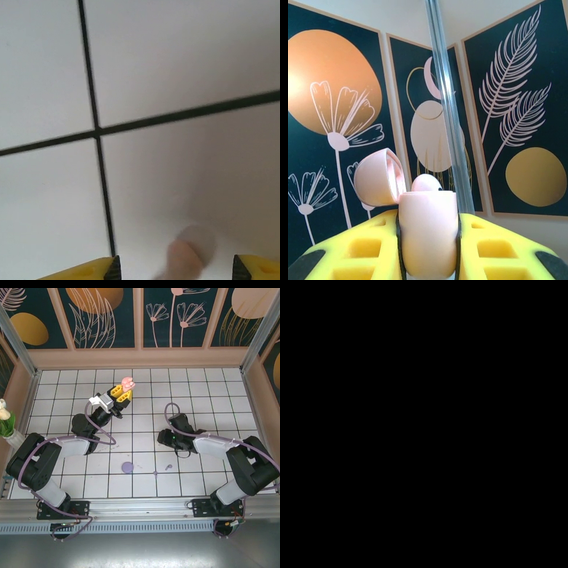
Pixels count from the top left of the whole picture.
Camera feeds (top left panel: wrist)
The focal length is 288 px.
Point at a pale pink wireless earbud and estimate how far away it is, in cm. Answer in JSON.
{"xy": [181, 267], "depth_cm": 11.5}
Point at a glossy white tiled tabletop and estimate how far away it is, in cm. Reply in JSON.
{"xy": [243, 60], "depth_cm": 9.8}
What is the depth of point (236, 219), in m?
0.104
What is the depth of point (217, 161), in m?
0.105
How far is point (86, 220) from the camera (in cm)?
13.8
